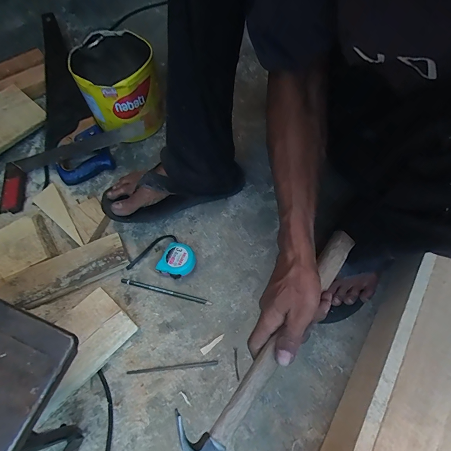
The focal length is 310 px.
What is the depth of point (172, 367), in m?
0.482
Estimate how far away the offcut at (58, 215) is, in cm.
57.5
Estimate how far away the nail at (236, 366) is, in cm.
48.5
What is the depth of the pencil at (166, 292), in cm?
53.6
